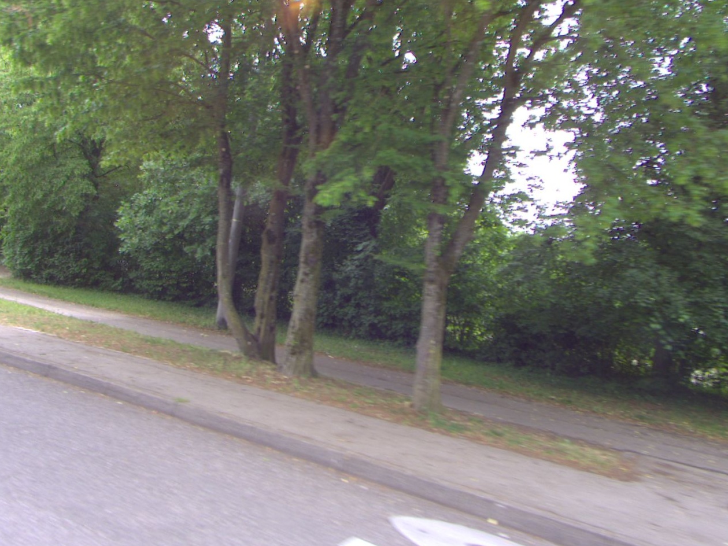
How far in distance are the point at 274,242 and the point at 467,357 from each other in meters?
7.87

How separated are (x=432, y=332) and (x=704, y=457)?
4.10m

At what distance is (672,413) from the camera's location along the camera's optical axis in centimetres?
1174

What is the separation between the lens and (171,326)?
49.7 ft

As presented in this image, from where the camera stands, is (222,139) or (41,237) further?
(41,237)

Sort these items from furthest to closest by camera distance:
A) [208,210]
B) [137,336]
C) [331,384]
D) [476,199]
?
[208,210], [137,336], [331,384], [476,199]

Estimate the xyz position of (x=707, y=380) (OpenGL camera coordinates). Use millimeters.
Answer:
(8803, -2665, -15303)

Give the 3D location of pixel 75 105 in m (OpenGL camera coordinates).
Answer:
(-4.88, 2.72, -9.37)

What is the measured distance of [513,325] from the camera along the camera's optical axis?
51.7ft

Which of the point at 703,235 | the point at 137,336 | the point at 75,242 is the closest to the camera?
the point at 137,336

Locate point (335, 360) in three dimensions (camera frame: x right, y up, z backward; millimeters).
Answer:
(-679, -1959, -13335)

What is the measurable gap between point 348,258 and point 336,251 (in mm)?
580

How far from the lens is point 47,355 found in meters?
7.07

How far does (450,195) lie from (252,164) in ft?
16.3

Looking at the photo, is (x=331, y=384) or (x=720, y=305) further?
(x=720, y=305)

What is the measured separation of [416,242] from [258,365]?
1024 cm

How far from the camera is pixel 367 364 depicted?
44.0ft

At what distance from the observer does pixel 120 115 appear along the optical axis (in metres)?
9.76

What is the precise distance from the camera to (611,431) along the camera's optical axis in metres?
9.21

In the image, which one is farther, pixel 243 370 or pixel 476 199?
pixel 243 370

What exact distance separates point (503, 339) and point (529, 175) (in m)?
7.11

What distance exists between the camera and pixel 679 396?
13.4 metres

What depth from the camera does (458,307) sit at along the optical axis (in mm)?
15734
